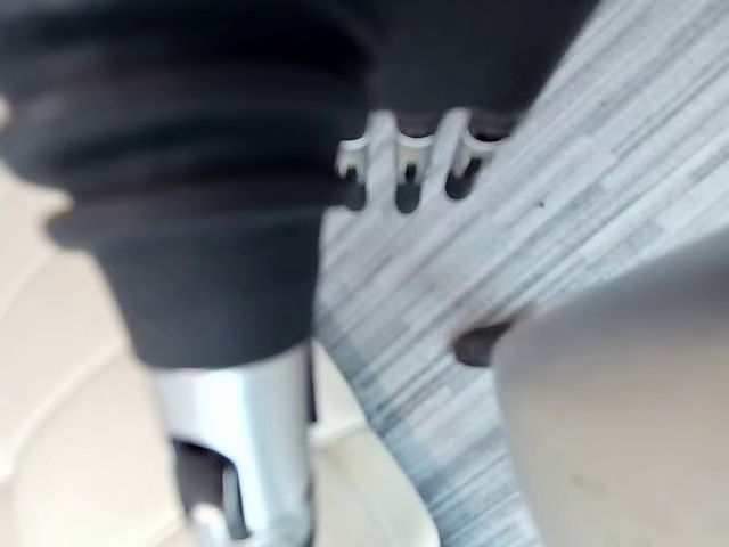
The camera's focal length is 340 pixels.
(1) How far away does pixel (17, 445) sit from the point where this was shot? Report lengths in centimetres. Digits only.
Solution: 33.8
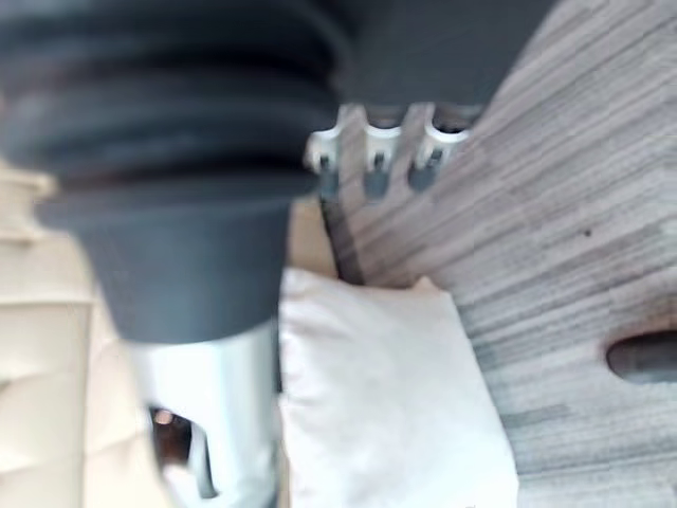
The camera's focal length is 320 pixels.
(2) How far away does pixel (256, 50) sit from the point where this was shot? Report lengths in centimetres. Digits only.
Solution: 4.8
